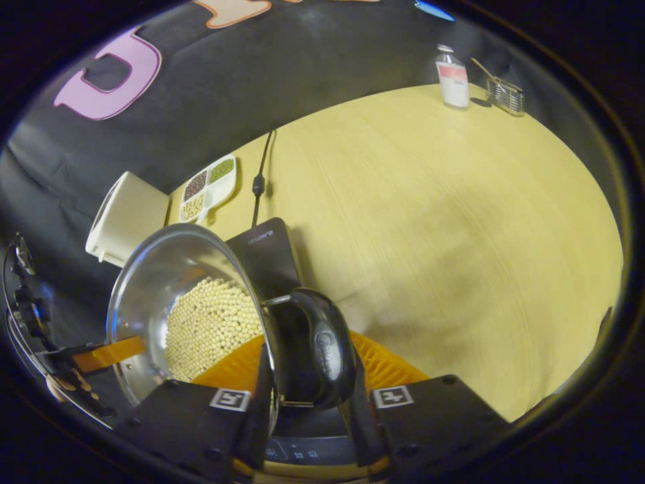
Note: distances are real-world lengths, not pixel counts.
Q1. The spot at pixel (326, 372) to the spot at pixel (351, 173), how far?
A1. The distance is about 29 cm.

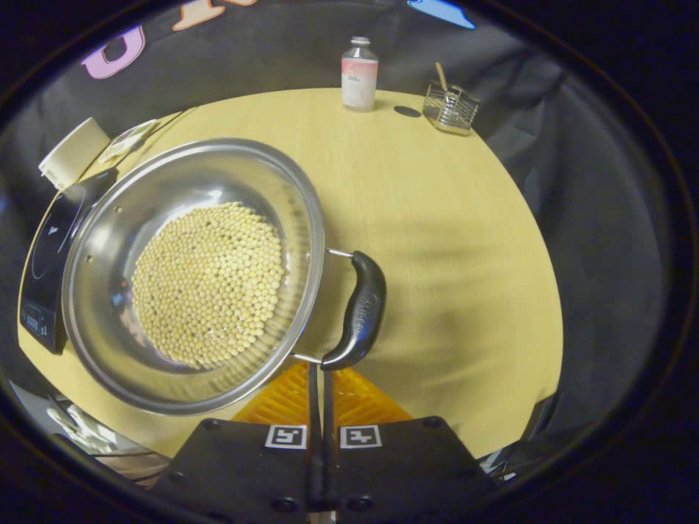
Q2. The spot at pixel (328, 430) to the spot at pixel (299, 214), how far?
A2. The distance is about 16 cm.

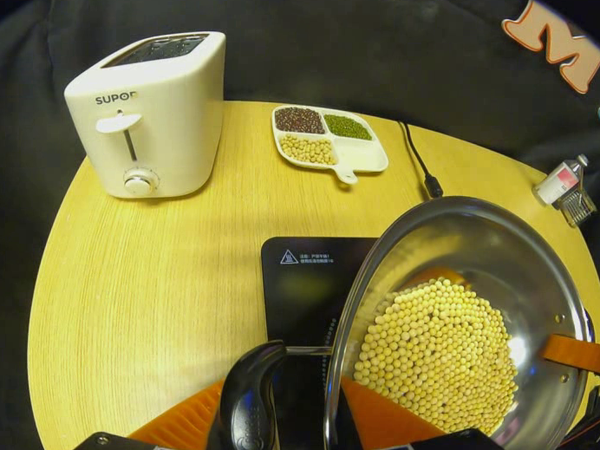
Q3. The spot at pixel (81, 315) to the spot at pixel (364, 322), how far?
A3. The distance is about 22 cm.

